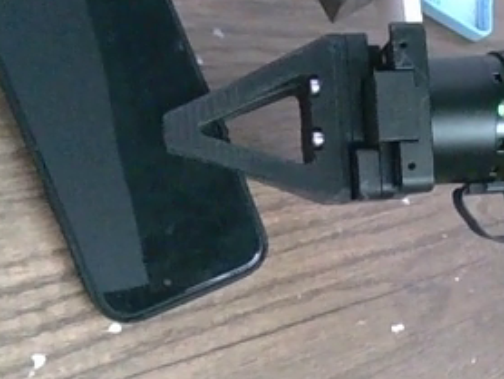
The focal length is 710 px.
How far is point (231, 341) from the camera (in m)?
0.328
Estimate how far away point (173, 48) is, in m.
0.307
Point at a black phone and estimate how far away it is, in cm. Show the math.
Position in the image: (82, 35)
Endpoints: (35, 159), (206, 89)
Apparent size = √((206 - 35)² + (159 - 89)²) = 185 px
Actual size ≈ 7.9 cm
Depth = focal length · actual size / apparent size = 710 · 7.9 / 185 = 30.3 cm
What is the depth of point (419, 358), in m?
0.399
